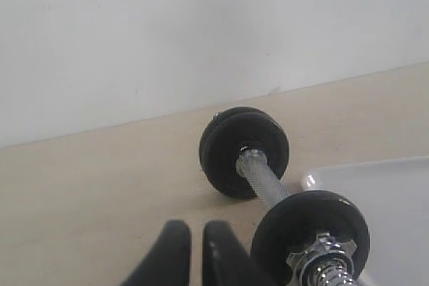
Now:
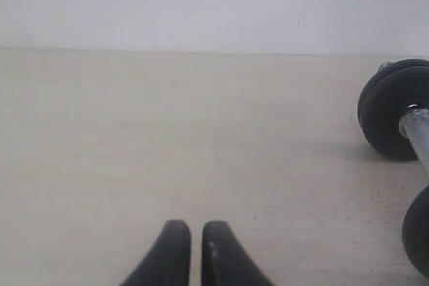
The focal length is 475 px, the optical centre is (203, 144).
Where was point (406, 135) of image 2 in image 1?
[243, 175]
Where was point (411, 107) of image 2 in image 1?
[243, 149]
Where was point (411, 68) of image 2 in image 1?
[236, 115]
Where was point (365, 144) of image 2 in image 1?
[214, 192]
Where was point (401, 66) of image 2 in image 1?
[228, 114]
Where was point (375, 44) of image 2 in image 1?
[209, 96]
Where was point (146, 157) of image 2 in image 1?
out of view
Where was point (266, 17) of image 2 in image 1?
[104, 91]
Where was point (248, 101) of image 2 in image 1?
[101, 174]
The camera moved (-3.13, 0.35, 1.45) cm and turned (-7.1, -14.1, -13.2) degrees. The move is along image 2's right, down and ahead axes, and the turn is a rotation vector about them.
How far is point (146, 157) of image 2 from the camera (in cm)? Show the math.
Same point in image 1: out of view, so can't triangulate
Estimated depth ≈ 47.4 cm
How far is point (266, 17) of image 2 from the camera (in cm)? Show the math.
Same point in image 1: (104, 91)
Lens distortion: small
With the camera's turn undone = (104, 91) rotated by (7.1, 14.1, 13.2) degrees = (242, 24)
Disparity in x = 242 - 266 = -24 px
Pixels from centre = 242 - 203 = 39 px
Depth = (focal length * move right - pixels from centre * move ahead) / disparity = (475 * (-3.13) - 39 * 1.45) / (-24) = (-1486.75 - 56.55) / (-24) = -1543.3 / (-24) = 64.3 cm
